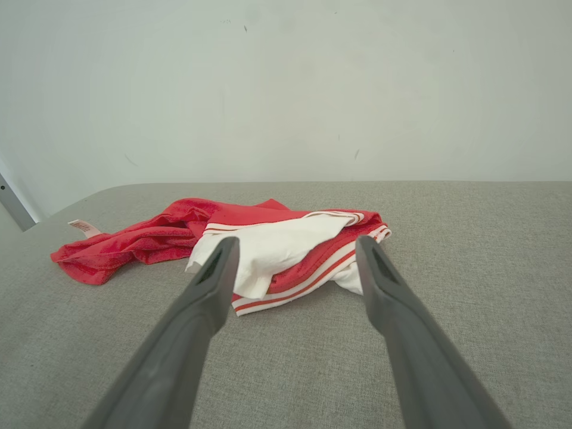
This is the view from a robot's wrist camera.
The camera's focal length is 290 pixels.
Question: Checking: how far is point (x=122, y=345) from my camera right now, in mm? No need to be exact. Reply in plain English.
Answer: In camera coordinates, point (x=122, y=345) has a depth of 255 mm.

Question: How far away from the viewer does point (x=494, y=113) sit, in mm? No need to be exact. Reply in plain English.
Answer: The image puts point (x=494, y=113) at a depth of 459 mm.

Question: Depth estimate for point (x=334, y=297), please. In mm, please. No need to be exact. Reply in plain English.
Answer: Point (x=334, y=297) lies at roughly 246 mm from the camera.

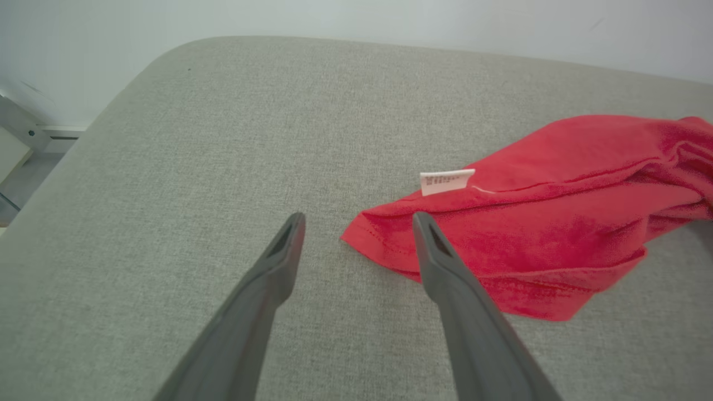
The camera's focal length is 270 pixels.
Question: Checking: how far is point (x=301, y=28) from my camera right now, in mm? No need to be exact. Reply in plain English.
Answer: In camera coordinates, point (x=301, y=28) has a depth of 407 mm.

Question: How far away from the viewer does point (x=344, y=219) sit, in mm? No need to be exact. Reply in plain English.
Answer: The image puts point (x=344, y=219) at a depth of 168 mm.

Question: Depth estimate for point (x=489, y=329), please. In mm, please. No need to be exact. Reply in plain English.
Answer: Point (x=489, y=329) lies at roughly 62 mm from the camera.

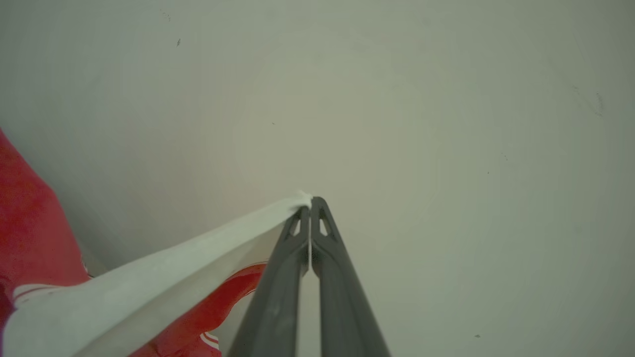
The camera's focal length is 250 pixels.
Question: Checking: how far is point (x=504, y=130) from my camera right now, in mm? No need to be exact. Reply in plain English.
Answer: In camera coordinates, point (x=504, y=130) has a depth of 266 mm.

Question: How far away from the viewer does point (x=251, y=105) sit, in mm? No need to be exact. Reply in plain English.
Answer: The image puts point (x=251, y=105) at a depth of 299 mm.

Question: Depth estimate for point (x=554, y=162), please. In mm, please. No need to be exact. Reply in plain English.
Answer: Point (x=554, y=162) lies at roughly 264 mm from the camera.

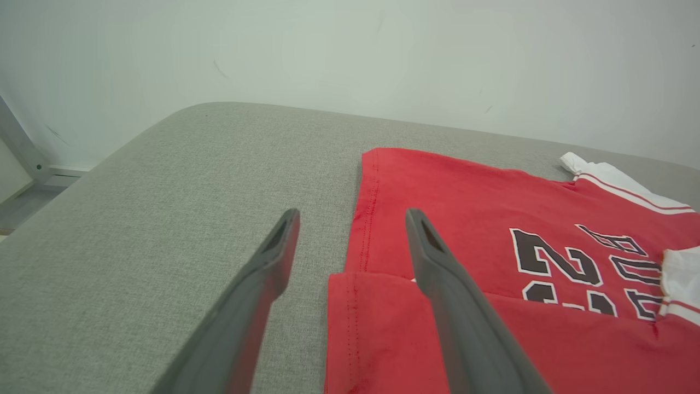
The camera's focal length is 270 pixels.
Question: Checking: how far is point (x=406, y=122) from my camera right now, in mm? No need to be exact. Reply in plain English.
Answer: In camera coordinates, point (x=406, y=122) has a depth of 445 mm.

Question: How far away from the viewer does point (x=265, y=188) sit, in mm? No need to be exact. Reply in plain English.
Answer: The image puts point (x=265, y=188) at a depth of 269 mm.

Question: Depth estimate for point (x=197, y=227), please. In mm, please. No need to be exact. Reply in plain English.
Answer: Point (x=197, y=227) lies at roughly 226 mm from the camera.

